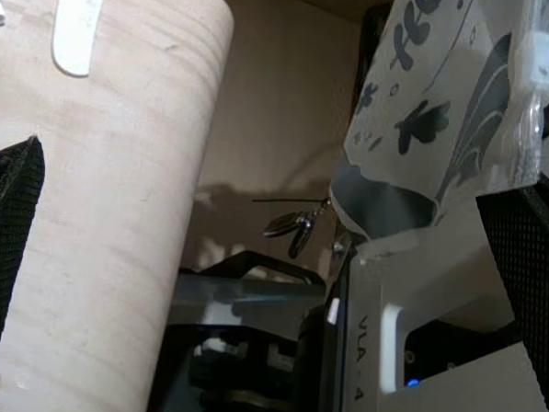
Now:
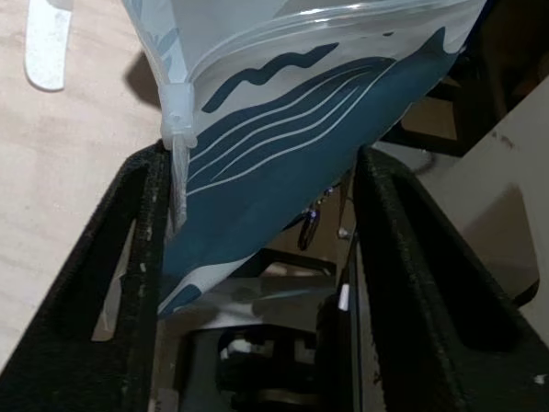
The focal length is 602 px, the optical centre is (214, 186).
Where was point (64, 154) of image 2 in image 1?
[84, 141]
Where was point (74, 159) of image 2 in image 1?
[92, 147]
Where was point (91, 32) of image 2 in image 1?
[120, 22]
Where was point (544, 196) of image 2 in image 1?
out of view
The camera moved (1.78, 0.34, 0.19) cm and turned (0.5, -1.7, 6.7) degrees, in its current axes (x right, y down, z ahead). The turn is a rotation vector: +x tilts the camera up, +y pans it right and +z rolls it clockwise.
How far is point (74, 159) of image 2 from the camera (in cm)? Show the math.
Same point in image 1: (92, 147)
Lens distortion: small
Without the rotation = (92, 147) rotated by (-0.5, 1.7, -6.7) degrees = (107, 166)
Disparity in x = 107 − 74 = 33 px
Pixels from centre = 107 − 214 = -107 px
Depth = (focal length × move right − pixels from centre × move ahead) / disparity = (602 × 1.78 − (-107) × 0.19) / 33 = (1071.56 − (-20.33)) / 33 = 1091.89 / 33 = 33.1 cm
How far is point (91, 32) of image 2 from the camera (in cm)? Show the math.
Same point in image 1: (120, 22)
Lens distortion: small
Without the rotation = (120, 22) rotated by (-0.5, 1.7, -6.7) degrees = (120, 39)
Disparity in x = 120 − 91 = 29 px
Pixels from centre = 120 − 214 = -94 px
Depth = (focal length × move right − pixels from centre × move ahead) / disparity = (602 × 1.78 − (-94) × 0.19) / 29 = (1071.56 − (-17.86)) / 29 = 1089.42 / 29 = 37.6 cm
